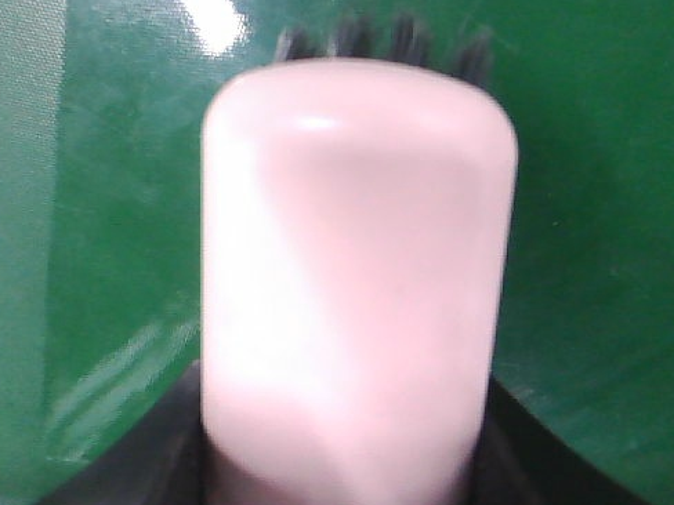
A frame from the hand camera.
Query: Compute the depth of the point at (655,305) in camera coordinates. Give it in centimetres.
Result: It's roughly 21.9 centimetres from the lens.
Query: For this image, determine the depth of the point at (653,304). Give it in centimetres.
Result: It's roughly 21.9 centimetres from the lens.
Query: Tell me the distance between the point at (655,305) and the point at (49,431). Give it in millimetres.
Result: Around 219 millimetres.
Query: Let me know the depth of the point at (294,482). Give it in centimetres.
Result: It's 9.4 centimetres away.
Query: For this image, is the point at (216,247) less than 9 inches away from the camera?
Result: yes
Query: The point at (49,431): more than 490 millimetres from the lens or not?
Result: no
